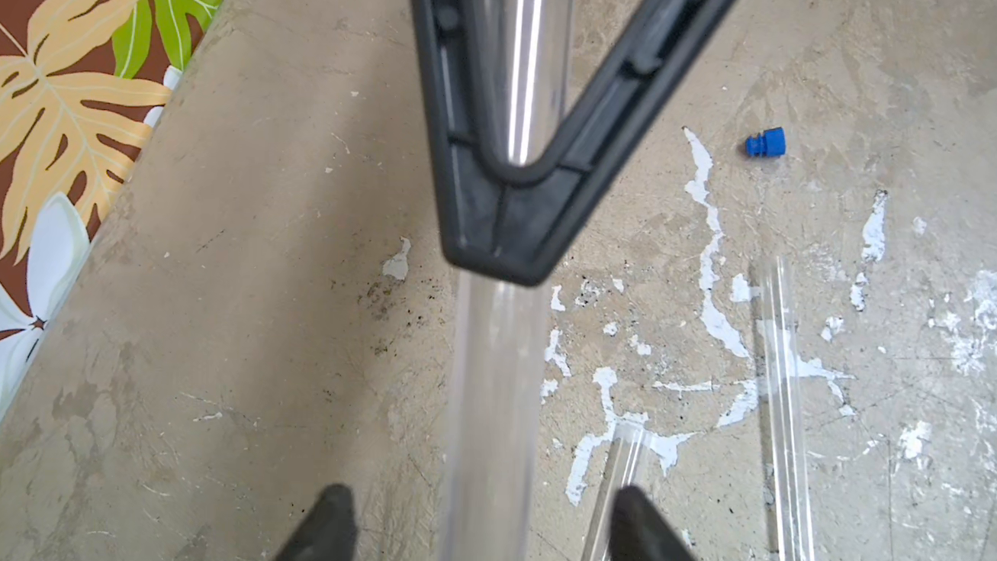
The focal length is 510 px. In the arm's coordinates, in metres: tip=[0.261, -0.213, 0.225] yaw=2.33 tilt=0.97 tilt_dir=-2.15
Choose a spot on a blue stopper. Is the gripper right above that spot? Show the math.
Blue stopper: pixel (767, 144)
Spot straight below the gripper: (482, 516)
Gap right in the picture: about 0.115 m
Gap up in the picture: about 0.182 m
Picture right, in the arm's axes = (cos(yaw), sin(yaw)) = (cos(2.33), sin(2.33)) = (-0.688, 0.725)
Picture up, in the arm's axes = (-sin(yaw), cos(yaw)) = (-0.725, -0.688)
Move = gap right * picture right + gap up * picture up = 0.115 * (-0.688, 0.725) + 0.182 * (-0.725, -0.688) = (-0.211, -0.042) m
Target = tip + move = (0.261, -0.213) + (-0.211, -0.042) = (0.050, -0.255) m
Length of the move = sqrt((-0.211)^2 + (-0.042)^2) = 0.215 m
Lined up (within 0.02 m)? 0.215 >= 0.02, so no
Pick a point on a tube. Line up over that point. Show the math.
Tube: pixel (782, 357)
Spot straight below the gripper: (482, 516)
Gap right in the picture: about 0.097 m
Gap up in the picture: about 0.066 m
Picture right, in the arm's axes = (cos(yaw), sin(yaw)) = (cos(2.33), sin(2.33)) = (-0.688, 0.725)
Picture up, in the arm's axes = (-sin(yaw), cos(yaw)) = (-0.725, -0.688)
Move = gap right * picture right + gap up * picture up = 0.097 * (-0.688, 0.725) + 0.066 * (-0.725, -0.688) = (-0.115, 0.025) m
Target = tip + move = (0.261, -0.213) + (-0.115, 0.025) = (0.146, -0.188) m
Length of the move = sqrt((-0.115)^2 + 0.025^2) = 0.118 m
Already lined up (within 0.02 m)? 0.118 >= 0.02, so no
